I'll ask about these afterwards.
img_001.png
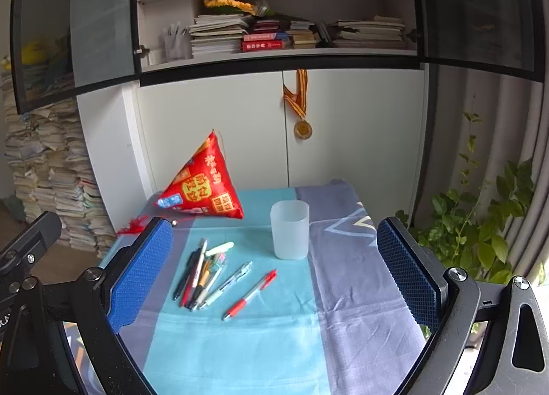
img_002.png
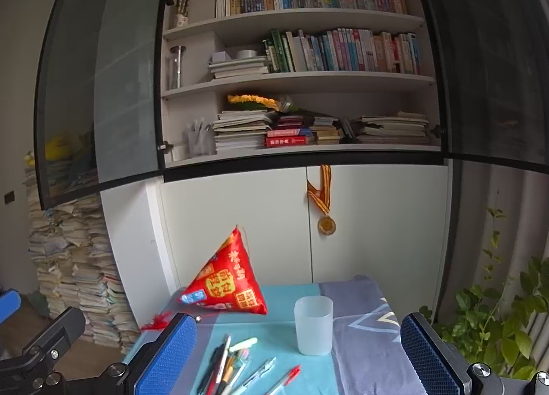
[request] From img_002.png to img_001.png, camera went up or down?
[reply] down
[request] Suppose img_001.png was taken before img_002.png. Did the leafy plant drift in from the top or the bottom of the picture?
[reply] the top
